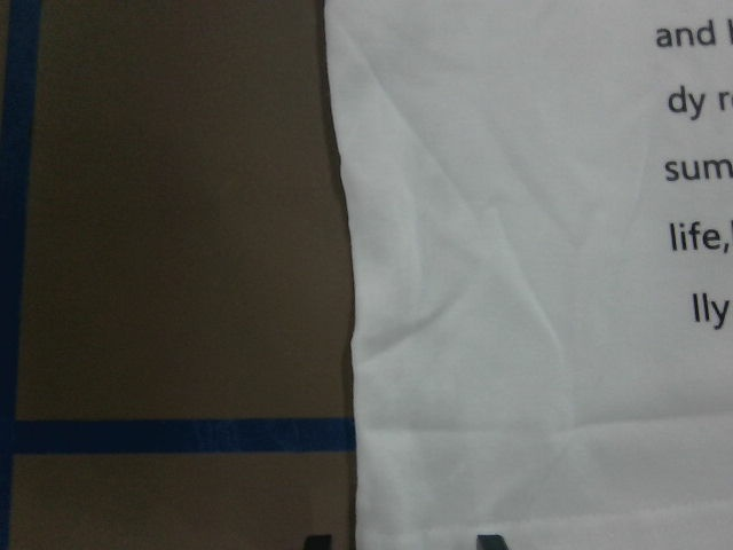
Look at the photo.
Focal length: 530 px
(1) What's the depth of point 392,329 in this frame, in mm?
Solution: 164 millimetres
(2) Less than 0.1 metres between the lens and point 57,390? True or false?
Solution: false
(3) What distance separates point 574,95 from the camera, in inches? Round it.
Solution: 7 inches
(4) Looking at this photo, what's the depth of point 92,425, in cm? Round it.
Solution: 16 centimetres
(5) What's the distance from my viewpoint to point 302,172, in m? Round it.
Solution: 0.17 metres
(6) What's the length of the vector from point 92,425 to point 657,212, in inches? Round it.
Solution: 7 inches
